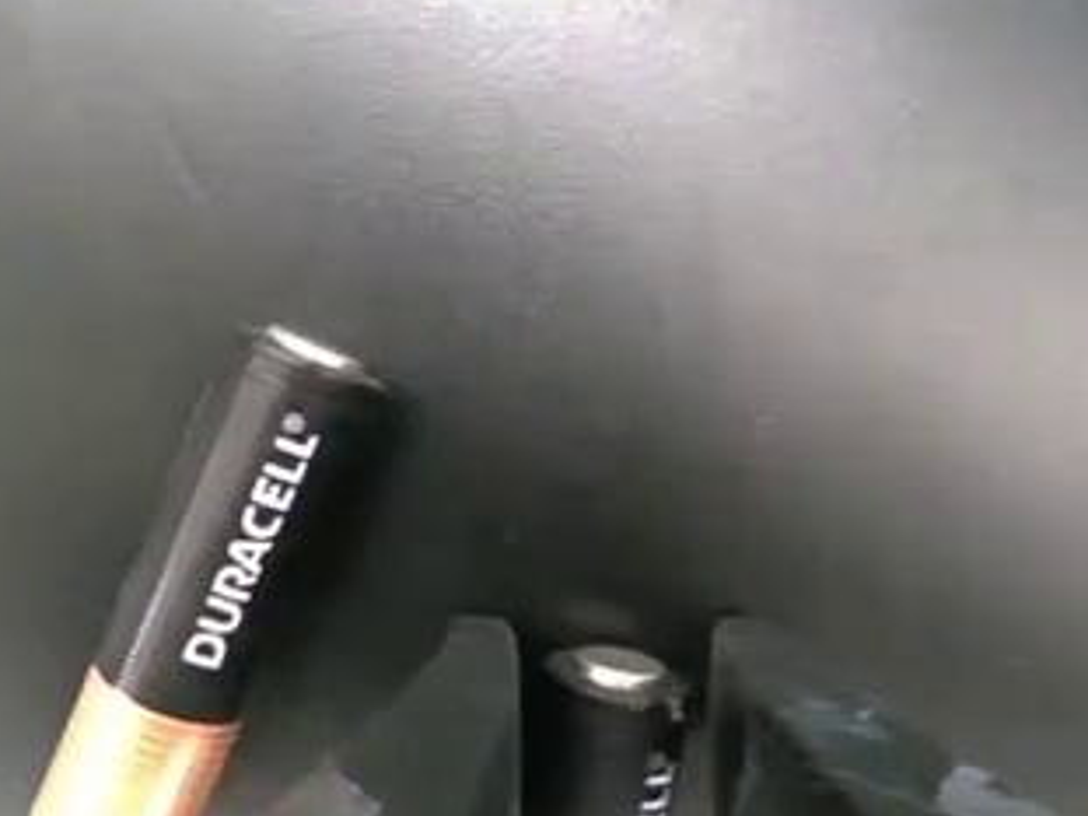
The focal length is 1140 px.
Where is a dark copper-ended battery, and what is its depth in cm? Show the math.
Pixel: (285, 432)
Endpoints: (129, 578), (274, 640)
Apparent size = √((274 - 129)² + (640 - 578)²) = 158 px
Real size ≈ 1.4 cm
Depth = focal length × real size / apparent size = 1140 × 1.4 / 158 = 10.1 cm
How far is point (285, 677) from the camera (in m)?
0.110
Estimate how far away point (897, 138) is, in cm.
9.8
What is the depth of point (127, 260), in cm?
9.9
